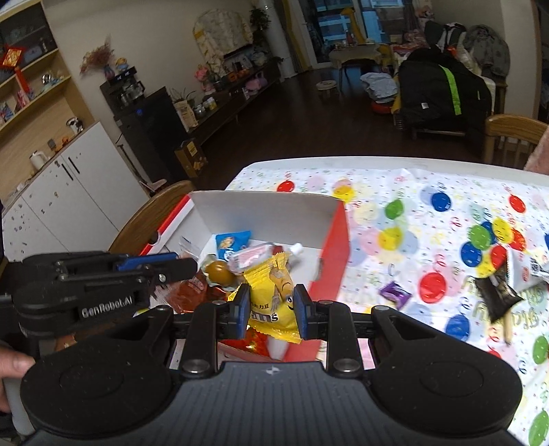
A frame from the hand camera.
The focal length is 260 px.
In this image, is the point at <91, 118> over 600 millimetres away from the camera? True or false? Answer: true
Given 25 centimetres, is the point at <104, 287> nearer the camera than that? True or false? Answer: true
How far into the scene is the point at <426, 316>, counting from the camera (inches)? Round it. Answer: approximately 11 inches
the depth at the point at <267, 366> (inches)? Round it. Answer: approximately 2 inches
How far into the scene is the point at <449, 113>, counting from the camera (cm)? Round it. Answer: approximately 129 centimetres
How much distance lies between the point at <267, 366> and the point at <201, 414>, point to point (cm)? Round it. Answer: approximately 2 centimetres
